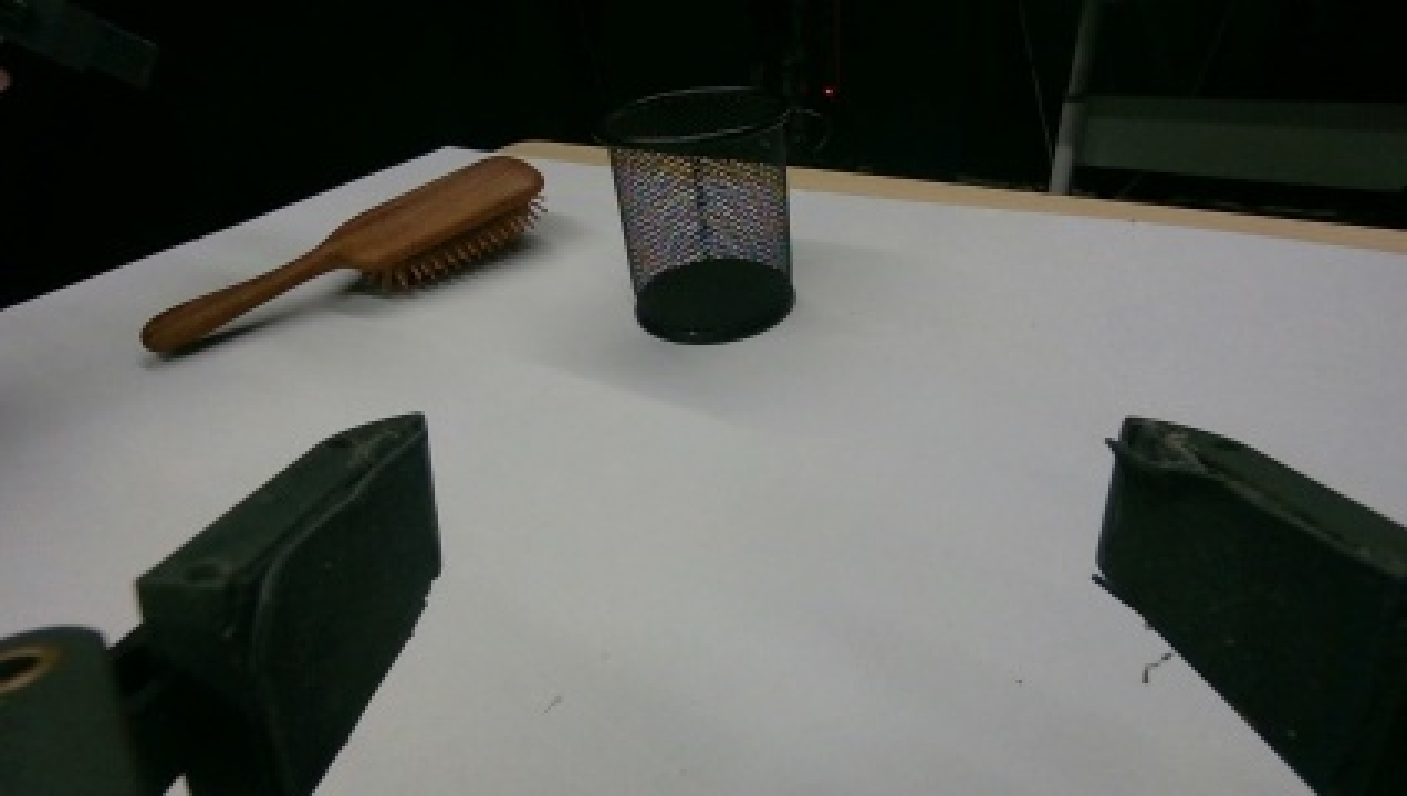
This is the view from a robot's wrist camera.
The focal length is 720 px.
**Question:** Going left to right through the image, is the cup the first of the cup and the hairbrush you would count?
**Answer:** no

**Question:** Right or left: which direction should I push the hairbrush to close its gap with the photo's centre line?
**Answer:** right

